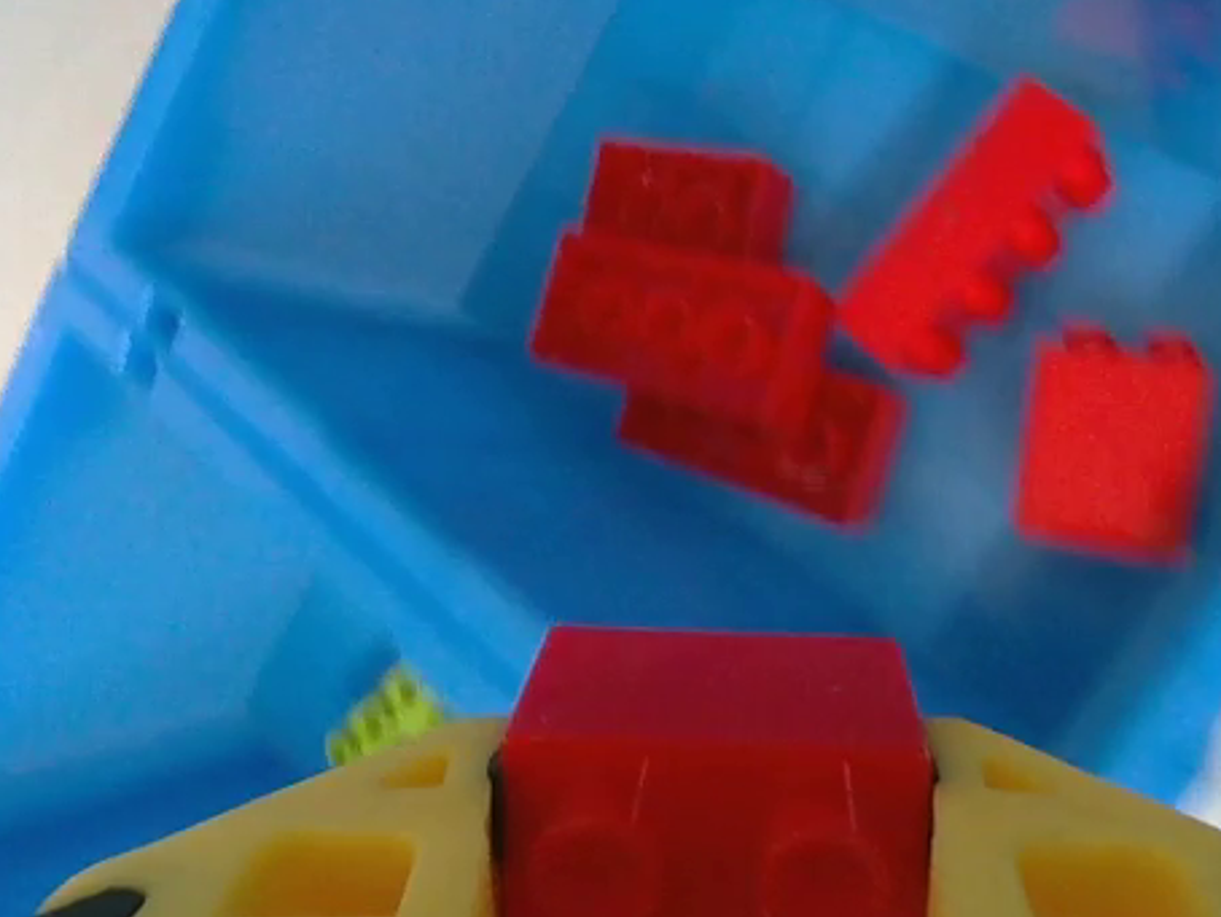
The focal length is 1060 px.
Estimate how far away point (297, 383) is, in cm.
20.2
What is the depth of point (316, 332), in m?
0.234
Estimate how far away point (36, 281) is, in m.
0.367
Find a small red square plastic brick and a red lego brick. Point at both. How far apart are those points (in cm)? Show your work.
Small red square plastic brick: pixel (1117, 426), depth ≈ 20.2 cm
Red lego brick: pixel (937, 281), depth ≈ 22.0 cm
Difference across the image ≈ 4.3 cm
Depth difference = 22.0 − 20.2 = 1.8 cm
Straight-line distance = √(difference across the image² + depth difference²) = √(4.3² + 1.8²) = 4.7 cm
